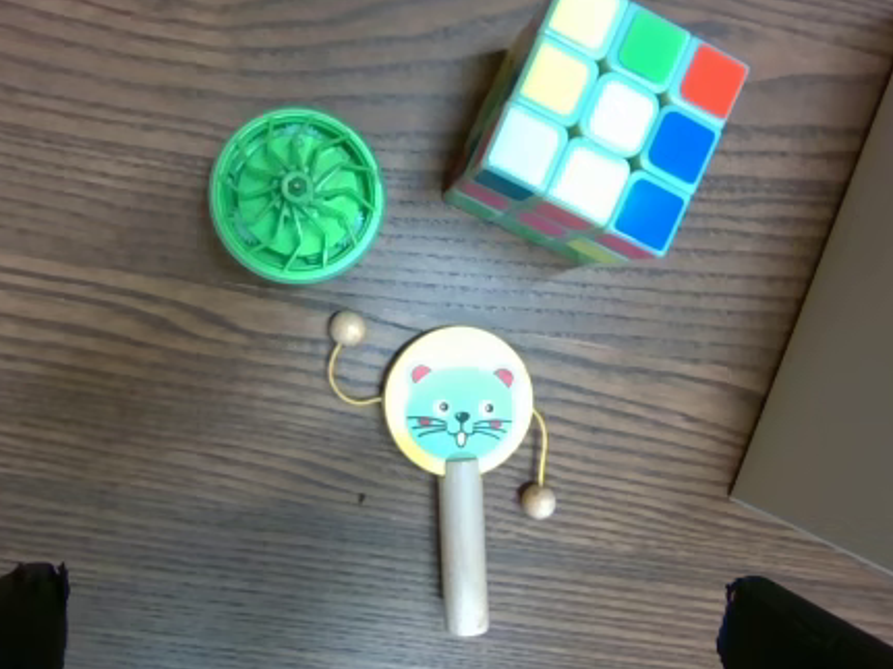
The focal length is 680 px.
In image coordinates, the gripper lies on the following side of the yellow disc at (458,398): left.
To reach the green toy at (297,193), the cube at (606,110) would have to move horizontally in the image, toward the left.
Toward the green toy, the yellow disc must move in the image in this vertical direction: up.
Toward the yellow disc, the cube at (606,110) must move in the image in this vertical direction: down.
